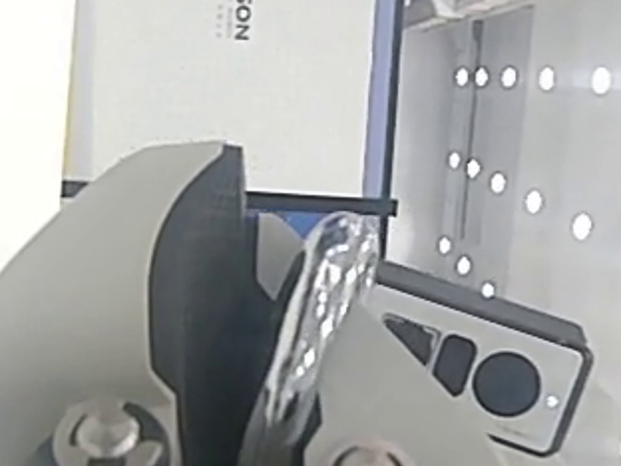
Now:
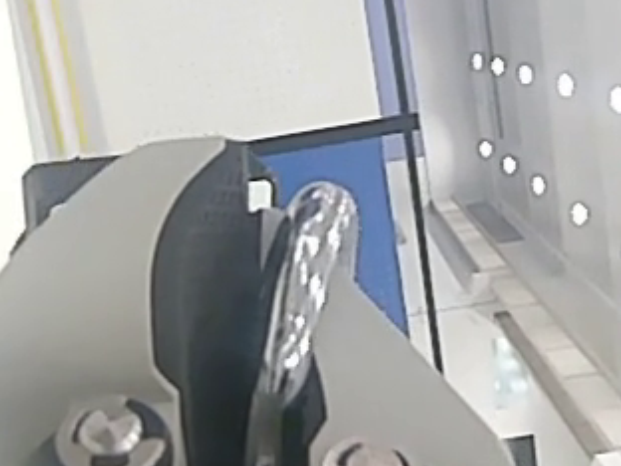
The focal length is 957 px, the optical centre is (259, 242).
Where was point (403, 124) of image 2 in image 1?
[381, 207]
